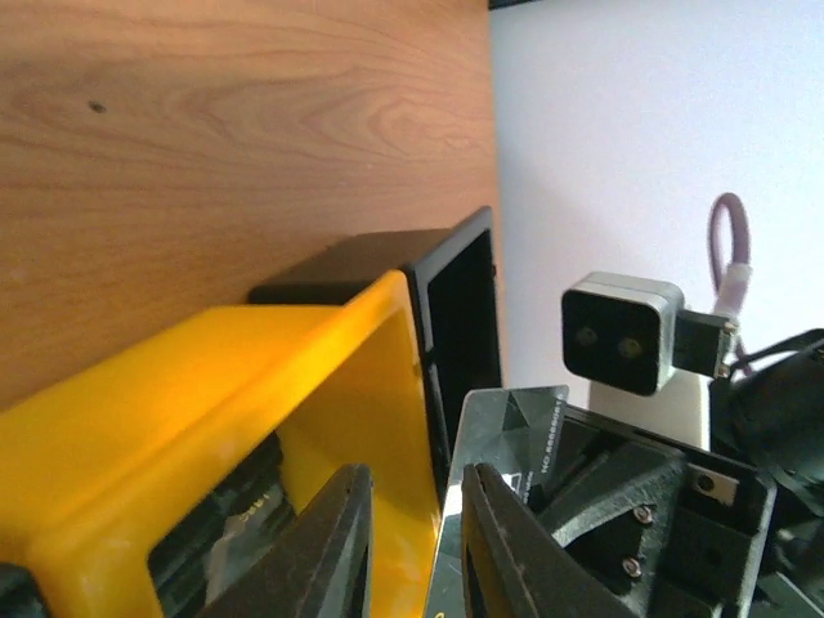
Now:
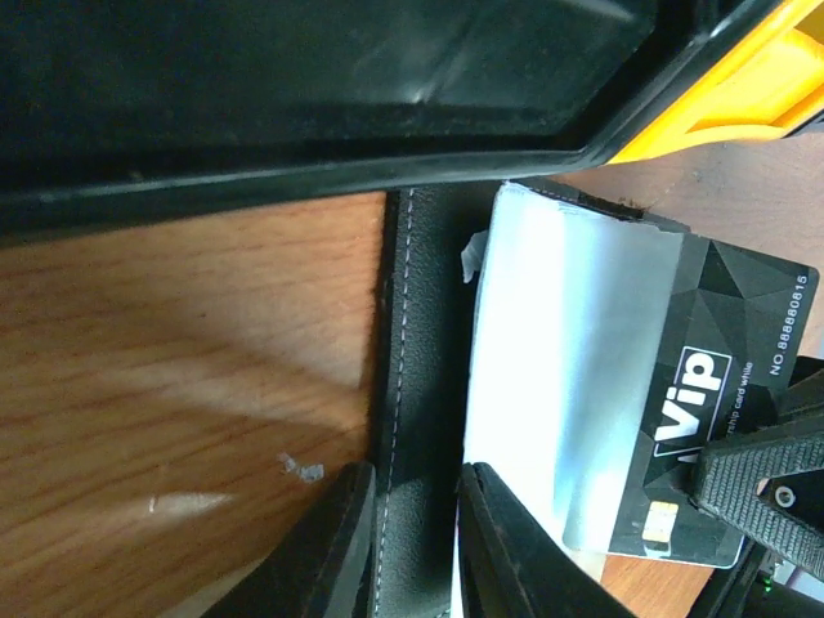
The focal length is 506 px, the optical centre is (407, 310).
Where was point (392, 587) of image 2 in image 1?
out of view
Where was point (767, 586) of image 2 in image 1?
out of view
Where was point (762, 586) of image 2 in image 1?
out of view
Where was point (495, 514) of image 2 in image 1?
on the gripper
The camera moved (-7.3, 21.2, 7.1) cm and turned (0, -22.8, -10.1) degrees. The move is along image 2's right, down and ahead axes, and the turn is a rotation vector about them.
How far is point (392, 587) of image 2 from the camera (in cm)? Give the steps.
Match in image 1: out of view, so can't triangulate
Estimated depth ~ 10.0 cm
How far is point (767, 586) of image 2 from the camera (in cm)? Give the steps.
Match in image 1: out of view, so can't triangulate
Estimated depth ~ 39.3 cm
